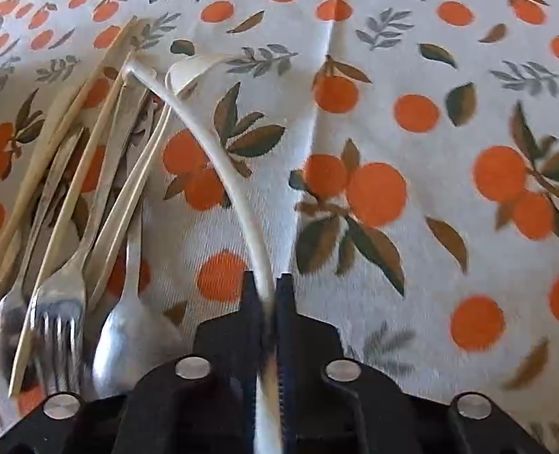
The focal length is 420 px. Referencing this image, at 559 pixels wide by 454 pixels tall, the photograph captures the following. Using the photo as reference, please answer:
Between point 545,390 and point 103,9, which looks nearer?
point 545,390

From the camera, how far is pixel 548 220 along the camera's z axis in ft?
0.479

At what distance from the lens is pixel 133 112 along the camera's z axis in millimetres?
203

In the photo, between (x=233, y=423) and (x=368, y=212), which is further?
(x=368, y=212)

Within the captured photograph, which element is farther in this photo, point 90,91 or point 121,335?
point 90,91

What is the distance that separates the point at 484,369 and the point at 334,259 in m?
0.070

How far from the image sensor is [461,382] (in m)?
0.131

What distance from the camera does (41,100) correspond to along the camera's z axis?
0.226 m

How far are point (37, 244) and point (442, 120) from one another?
0.657 feet

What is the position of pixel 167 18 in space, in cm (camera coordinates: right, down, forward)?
(-7.1, -13.0, 23.4)

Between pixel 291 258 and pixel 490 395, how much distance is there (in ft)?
0.301

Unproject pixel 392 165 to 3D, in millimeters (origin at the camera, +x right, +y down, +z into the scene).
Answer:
(47, -25, 168)

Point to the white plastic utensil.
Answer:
(230,174)

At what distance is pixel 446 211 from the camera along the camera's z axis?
15.6 centimetres

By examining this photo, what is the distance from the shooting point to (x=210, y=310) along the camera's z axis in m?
0.157

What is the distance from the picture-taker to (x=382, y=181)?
16.6 centimetres

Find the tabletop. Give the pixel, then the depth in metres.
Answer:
[508, 50], 0.181 metres

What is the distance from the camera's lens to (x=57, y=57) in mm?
242

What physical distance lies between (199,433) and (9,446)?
0.117ft
